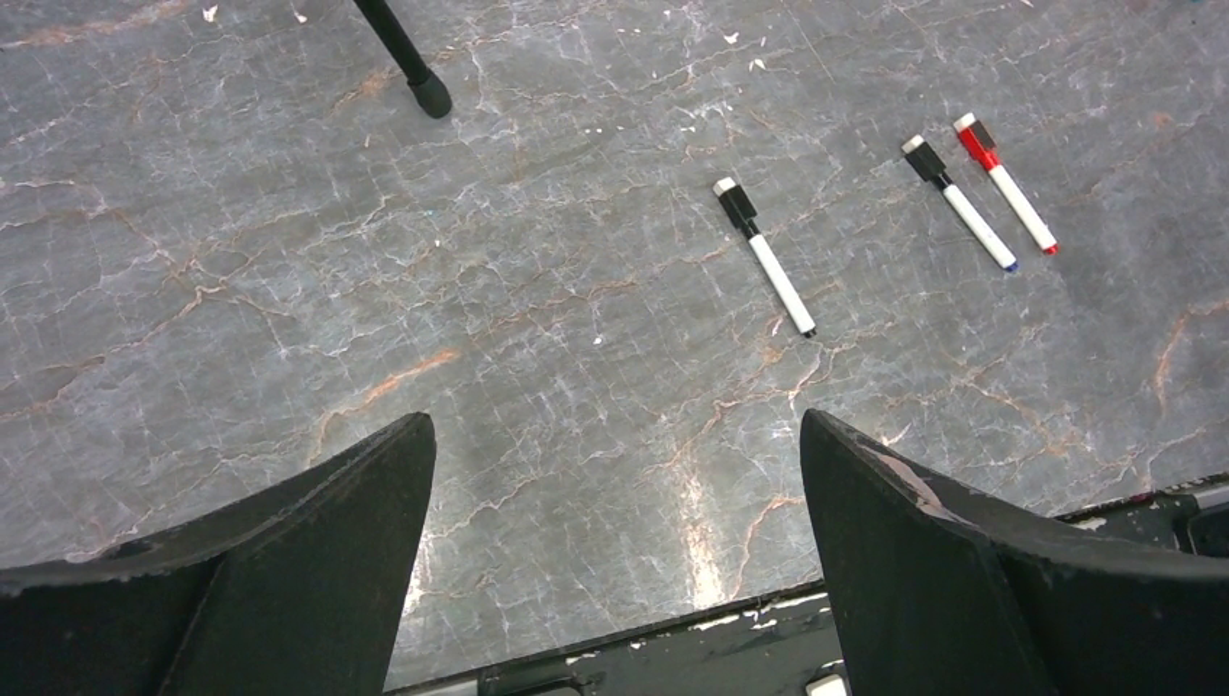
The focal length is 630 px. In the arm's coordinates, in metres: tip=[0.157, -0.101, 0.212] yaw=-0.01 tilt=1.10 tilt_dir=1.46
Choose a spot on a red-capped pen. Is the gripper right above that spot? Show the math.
Red-capped pen: pixel (1023, 208)
Spot straight below the gripper: (550, 458)
Error right in the image: about 0.322 m
Error up in the image: about 0.169 m
Image right, in the arm's axes = (cos(yaw), sin(yaw)) = (cos(-0.01), sin(-0.01)) = (1.000, -0.010)
Image up, in the arm's axes = (-sin(yaw), cos(yaw)) = (0.010, 1.000)
Move = error right * image right + error up * image up = 0.322 * (1.000, -0.010) + 0.169 * (0.010, 1.000) = (0.324, 0.166) m
Target = tip + move = (0.157, -0.101) + (0.324, 0.166) = (0.481, 0.065) m
Distance to move = sqrt(0.324^2 + 0.166^2) = 0.364 m
Lined up (within 0.02 m)? 0.364 >= 0.02, so no
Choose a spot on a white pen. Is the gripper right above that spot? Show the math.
White pen: pixel (764, 255)
Spot straight below the gripper: (550, 458)
Error right in the image: about 0.129 m
Error up in the image: about 0.122 m
Image right, in the arm's axes = (cos(yaw), sin(yaw)) = (cos(-0.01), sin(-0.01)) = (1.000, -0.010)
Image up, in the arm's axes = (-sin(yaw), cos(yaw)) = (0.010, 1.000)
Move = error right * image right + error up * image up = 0.129 * (1.000, -0.010) + 0.122 * (0.010, 1.000) = (0.130, 0.121) m
Target = tip + move = (0.157, -0.101) + (0.130, 0.121) = (0.287, 0.020) m
Distance to move = sqrt(0.130^2 + 0.121^2) = 0.178 m
Lined up (within 0.02 m)? 0.178 >= 0.02, so no
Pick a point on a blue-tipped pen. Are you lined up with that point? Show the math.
Blue-tipped pen: pixel (960, 203)
Spot straight below the gripper: (550, 458)
Error right in the image: about 0.271 m
Error up in the image: about 0.168 m
Image right, in the arm's axes = (cos(yaw), sin(yaw)) = (cos(-0.01), sin(-0.01)) = (1.000, -0.010)
Image up, in the arm's axes = (-sin(yaw), cos(yaw)) = (0.010, 1.000)
Move = error right * image right + error up * image up = 0.271 * (1.000, -0.010) + 0.168 * (0.010, 1.000) = (0.273, 0.165) m
Target = tip + move = (0.157, -0.101) + (0.273, 0.165) = (0.430, 0.064) m
Distance to move = sqrt(0.273^2 + 0.165^2) = 0.319 m
Lined up (within 0.02 m)? 0.319 >= 0.02, so no
